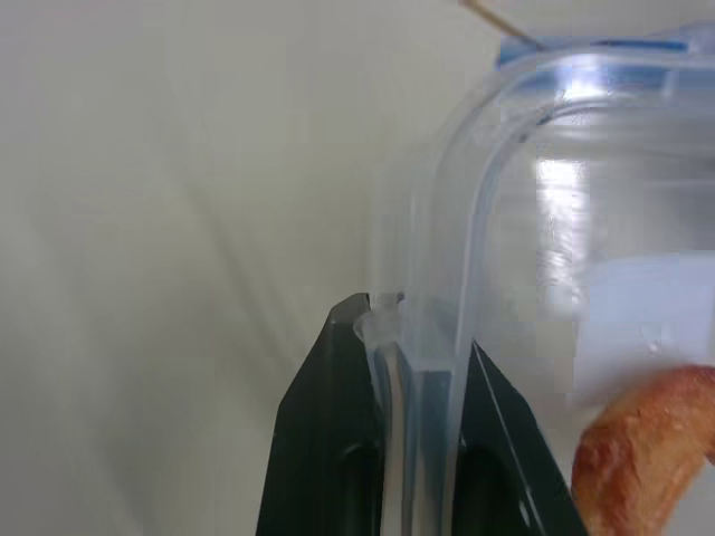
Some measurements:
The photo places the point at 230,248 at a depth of 147 mm.
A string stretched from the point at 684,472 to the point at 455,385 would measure 90 mm.
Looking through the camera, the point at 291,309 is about 144 mm away.
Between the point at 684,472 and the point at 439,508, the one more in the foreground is the point at 439,508.
